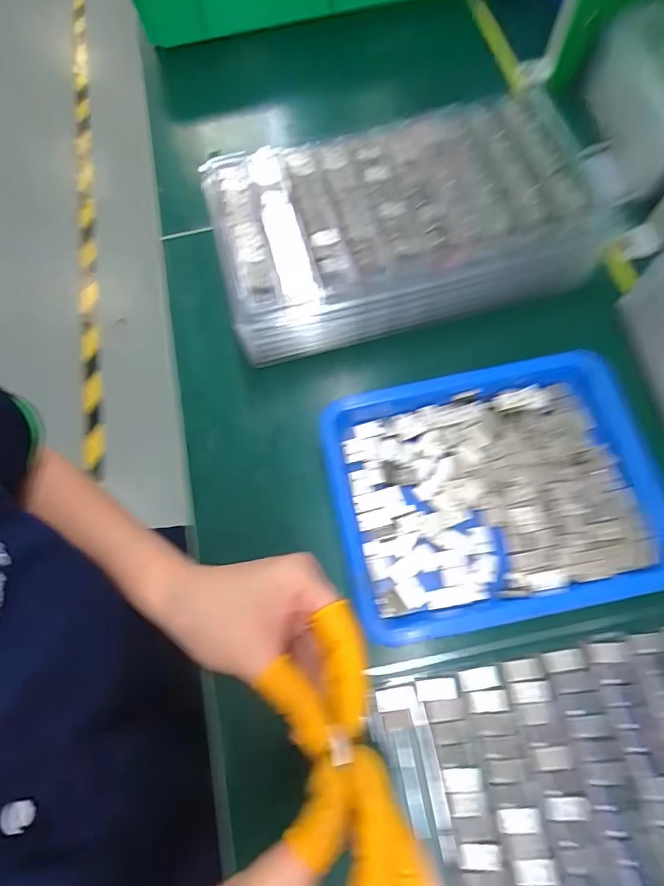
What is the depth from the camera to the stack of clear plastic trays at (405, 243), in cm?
38.3
